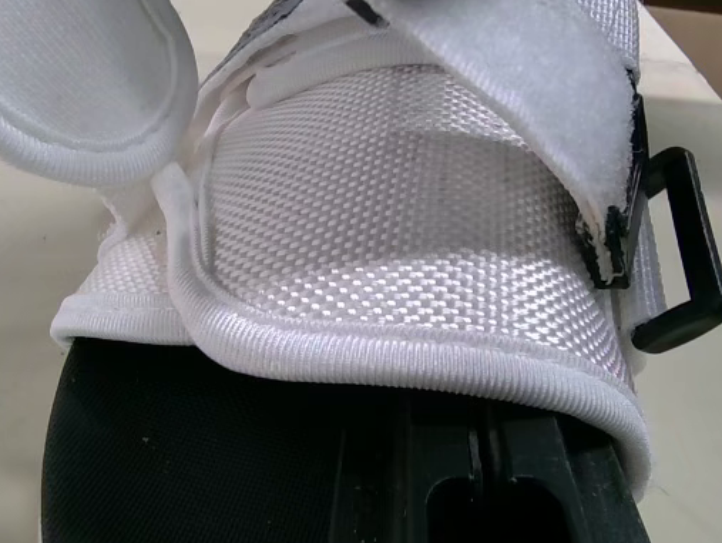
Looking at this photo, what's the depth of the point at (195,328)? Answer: 0.072 m.
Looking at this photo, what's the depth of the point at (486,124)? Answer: 0.081 m.
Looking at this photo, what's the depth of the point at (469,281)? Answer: 0.066 m.
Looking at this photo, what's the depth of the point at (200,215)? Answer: 0.089 m.
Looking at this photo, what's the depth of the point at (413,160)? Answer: 0.079 m.
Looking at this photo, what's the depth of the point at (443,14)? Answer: 0.064 m.
